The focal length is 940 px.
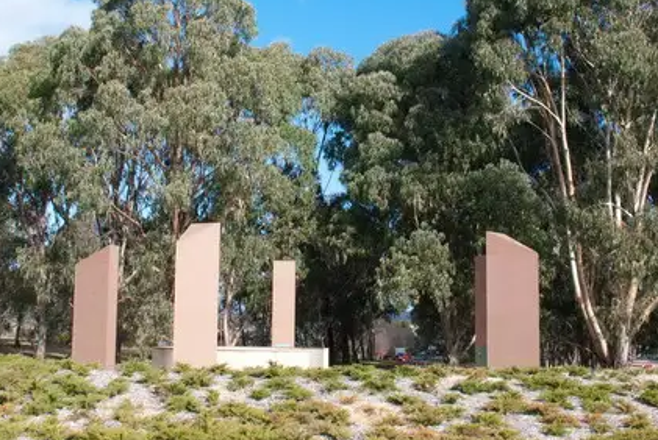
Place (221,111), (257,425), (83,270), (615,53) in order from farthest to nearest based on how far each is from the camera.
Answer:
(221,111) → (615,53) → (83,270) → (257,425)

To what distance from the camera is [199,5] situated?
35.6 metres

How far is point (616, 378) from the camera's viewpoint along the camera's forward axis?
1814cm

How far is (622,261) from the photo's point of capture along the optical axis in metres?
28.6

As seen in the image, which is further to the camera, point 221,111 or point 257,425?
point 221,111

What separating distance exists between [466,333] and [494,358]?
17.4 m

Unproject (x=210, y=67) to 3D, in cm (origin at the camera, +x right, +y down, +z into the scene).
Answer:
(-433, -556, 3434)

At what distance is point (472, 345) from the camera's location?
3883cm

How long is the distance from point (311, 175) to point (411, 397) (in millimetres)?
23181

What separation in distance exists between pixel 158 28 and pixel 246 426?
926 inches

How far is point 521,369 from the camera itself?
1906 centimetres

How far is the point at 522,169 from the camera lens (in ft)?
116

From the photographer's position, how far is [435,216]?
34.6 m

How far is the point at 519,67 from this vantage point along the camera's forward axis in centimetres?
2982

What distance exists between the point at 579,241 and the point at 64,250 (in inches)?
771

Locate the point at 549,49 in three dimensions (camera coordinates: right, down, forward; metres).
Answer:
(7.16, -5.56, 30.44)

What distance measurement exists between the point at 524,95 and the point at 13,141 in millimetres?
22020

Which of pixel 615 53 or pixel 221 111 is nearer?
pixel 615 53

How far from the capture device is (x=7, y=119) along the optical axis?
39.1m

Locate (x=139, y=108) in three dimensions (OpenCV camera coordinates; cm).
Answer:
(-665, -394, 3320)

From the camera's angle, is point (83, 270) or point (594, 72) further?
point (594, 72)

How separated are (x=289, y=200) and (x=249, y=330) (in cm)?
1303

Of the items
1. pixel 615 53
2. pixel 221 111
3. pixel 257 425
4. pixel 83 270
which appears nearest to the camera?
pixel 257 425
